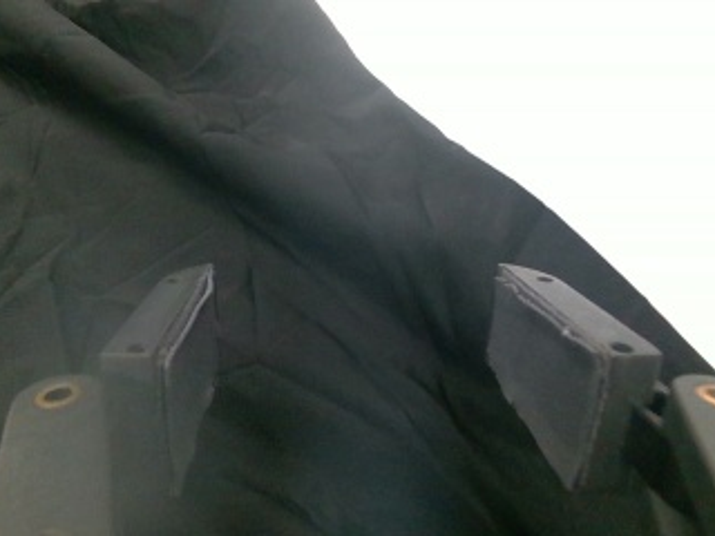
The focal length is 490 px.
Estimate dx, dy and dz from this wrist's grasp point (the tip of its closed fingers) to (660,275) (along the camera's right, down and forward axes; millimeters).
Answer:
(85, -6, 28)

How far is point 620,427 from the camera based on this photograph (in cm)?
7.4

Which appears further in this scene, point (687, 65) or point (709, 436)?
point (687, 65)

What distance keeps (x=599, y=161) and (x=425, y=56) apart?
0.273ft

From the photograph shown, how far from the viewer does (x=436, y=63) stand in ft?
0.677

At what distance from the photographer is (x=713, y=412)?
66mm

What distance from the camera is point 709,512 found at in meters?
0.055

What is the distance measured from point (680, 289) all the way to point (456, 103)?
0.100m

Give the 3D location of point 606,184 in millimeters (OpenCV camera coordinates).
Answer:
(82, -28, 170)

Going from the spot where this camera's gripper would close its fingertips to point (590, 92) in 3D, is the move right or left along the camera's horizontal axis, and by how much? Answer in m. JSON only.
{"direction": "right", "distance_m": 0.090}

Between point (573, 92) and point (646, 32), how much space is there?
48 mm

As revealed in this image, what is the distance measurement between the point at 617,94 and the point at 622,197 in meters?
0.050

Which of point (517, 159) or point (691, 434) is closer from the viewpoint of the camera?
point (691, 434)

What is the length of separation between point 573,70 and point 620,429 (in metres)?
0.168

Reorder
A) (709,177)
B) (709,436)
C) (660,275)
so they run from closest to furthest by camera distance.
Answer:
(709,436) < (660,275) < (709,177)

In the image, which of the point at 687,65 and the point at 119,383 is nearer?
the point at 119,383

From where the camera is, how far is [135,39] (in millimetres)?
207

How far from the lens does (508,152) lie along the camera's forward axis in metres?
0.178

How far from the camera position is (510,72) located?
201 mm

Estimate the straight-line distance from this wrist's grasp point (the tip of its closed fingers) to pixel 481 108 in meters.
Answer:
0.116

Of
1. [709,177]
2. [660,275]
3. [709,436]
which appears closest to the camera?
[709,436]

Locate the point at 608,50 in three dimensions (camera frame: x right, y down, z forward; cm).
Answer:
(10.0, -8.7, 20.4)

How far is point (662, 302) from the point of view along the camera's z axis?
13.3 centimetres

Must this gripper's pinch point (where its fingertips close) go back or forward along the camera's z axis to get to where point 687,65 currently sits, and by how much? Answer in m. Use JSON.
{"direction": "forward", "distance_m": 0.084}

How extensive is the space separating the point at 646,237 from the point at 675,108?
0.062 metres

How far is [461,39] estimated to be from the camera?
0.701ft

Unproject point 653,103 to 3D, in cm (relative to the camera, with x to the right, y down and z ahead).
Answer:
(10.7, -6.0, 18.7)
